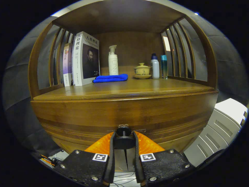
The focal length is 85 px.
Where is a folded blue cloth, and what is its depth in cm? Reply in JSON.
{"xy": [111, 78], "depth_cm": 32.6}
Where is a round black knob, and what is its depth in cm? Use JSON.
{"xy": [124, 138], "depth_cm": 11.4}
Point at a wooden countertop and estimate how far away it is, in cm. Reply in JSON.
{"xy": [124, 89], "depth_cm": 16.3}
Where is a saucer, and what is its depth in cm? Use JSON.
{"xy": [142, 77], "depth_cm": 35.0}
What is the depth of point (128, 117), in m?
0.144
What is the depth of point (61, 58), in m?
0.255
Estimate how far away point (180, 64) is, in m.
0.296
